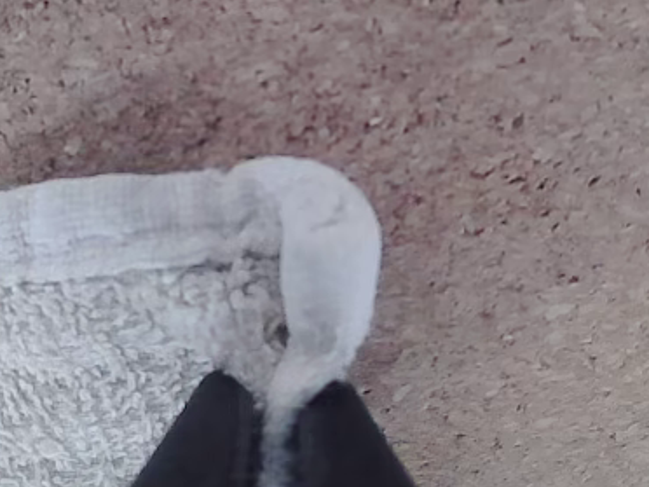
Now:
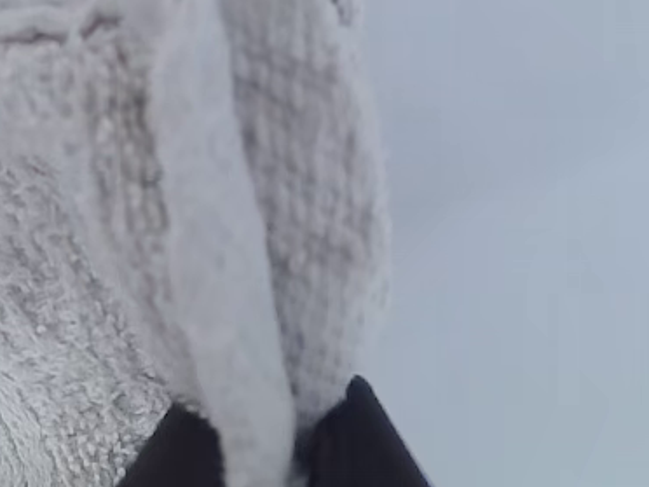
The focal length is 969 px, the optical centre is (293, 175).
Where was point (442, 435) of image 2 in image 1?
out of view
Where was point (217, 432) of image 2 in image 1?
on the gripper
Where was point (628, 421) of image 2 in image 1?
out of view
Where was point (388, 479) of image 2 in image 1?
on the gripper
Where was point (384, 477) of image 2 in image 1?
on the gripper
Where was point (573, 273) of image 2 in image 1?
out of view
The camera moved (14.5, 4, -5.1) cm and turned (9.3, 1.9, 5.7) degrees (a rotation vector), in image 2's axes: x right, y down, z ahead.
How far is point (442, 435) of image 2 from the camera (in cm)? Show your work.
Same point in image 1: out of view, so can't triangulate
Depth ≈ 14.9 cm
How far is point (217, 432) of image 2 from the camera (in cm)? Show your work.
Same point in image 1: it moves with the camera, so can't triangulate
Depth ≈ 7.6 cm
